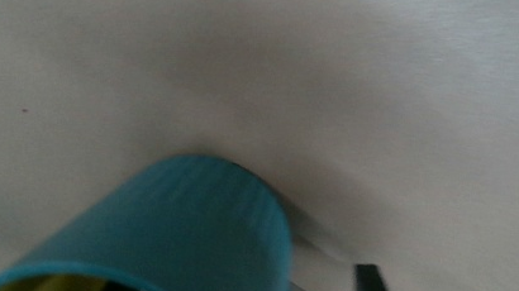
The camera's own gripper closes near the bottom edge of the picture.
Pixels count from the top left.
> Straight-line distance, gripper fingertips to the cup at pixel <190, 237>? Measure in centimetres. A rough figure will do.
4 cm away.
